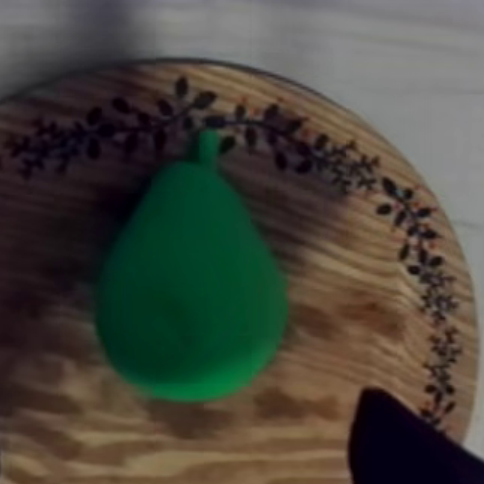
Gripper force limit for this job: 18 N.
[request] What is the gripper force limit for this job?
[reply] 18 N
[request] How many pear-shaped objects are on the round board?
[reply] one
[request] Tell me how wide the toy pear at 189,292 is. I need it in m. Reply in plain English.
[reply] It measures about 0.059 m.
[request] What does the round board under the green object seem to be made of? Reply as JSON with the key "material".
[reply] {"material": "wood"}
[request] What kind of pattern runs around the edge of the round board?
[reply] dark leafy vine
